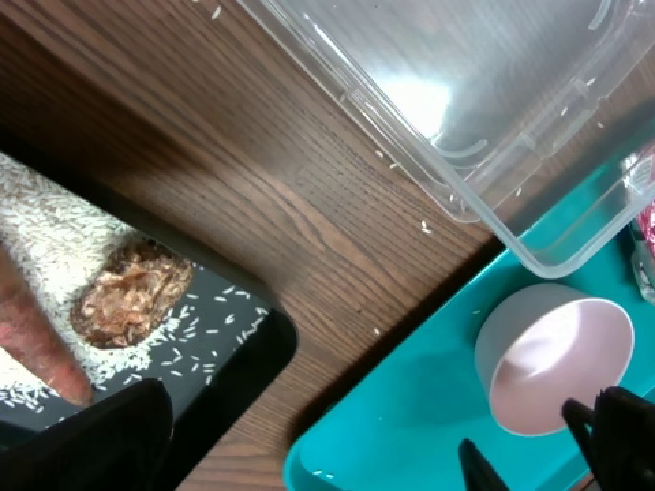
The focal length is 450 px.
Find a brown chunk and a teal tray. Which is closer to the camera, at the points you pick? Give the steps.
Brown chunk: at (141, 284), depth ≈ 21.8 cm
Teal tray: at (380, 445), depth ≈ 35.5 cm
Depths: 21.8 < 35.5
Closer to the camera: brown chunk
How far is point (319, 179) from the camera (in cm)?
25.2
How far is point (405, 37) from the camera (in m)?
0.234
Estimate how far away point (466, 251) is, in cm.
30.6
